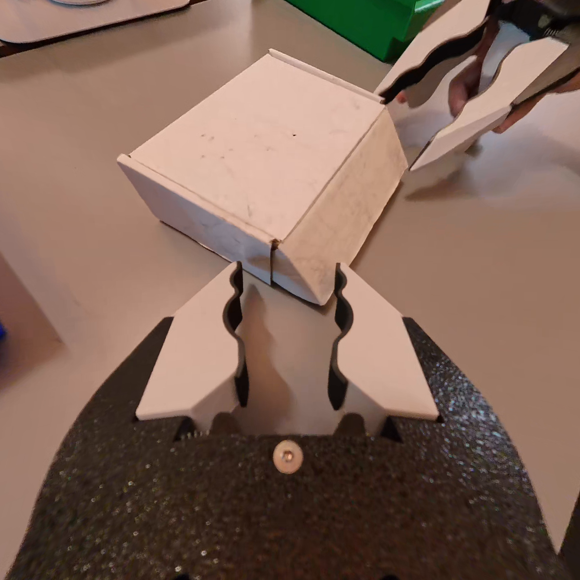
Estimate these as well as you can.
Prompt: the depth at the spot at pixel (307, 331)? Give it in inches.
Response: approximately 6.4 inches

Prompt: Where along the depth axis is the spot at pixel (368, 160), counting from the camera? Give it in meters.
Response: approximately 0.168 meters

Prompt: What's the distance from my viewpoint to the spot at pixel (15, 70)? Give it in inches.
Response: approximately 9.5 inches

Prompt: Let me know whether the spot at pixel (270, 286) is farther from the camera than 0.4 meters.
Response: no

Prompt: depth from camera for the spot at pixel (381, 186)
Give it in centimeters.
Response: approximately 18.5 centimeters

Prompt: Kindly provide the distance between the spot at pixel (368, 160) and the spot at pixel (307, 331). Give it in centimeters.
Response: approximately 12.5 centimeters

